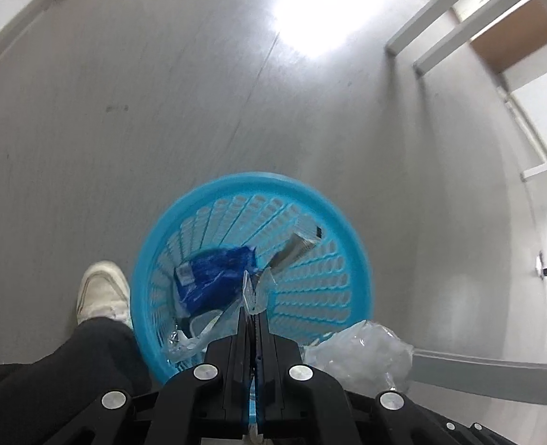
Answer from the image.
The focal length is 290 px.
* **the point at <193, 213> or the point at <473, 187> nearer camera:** The point at <193, 213>
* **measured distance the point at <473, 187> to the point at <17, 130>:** 1353 millimetres
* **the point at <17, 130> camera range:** 400 millimetres
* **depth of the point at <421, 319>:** 653 millimetres
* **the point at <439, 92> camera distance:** 962 millimetres
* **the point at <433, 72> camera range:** 998 millimetres
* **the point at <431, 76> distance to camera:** 977 millimetres
